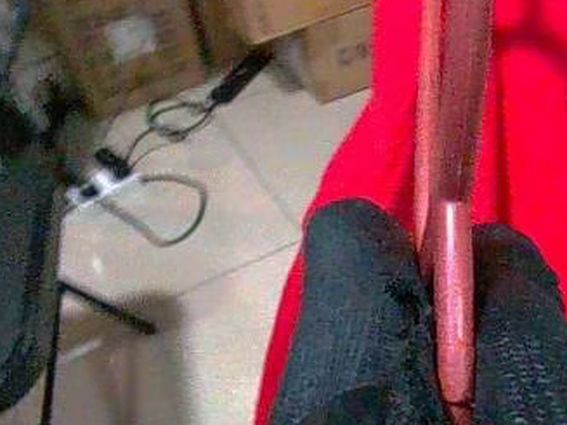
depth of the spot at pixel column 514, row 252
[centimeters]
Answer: About 7.8 cm.
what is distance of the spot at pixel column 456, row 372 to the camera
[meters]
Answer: About 0.064 m.
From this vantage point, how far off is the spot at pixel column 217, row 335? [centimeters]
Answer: About 112.7 cm.
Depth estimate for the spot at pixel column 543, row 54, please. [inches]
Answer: About 5.2 in.
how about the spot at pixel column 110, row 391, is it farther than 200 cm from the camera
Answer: No.
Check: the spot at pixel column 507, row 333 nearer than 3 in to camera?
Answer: Yes.
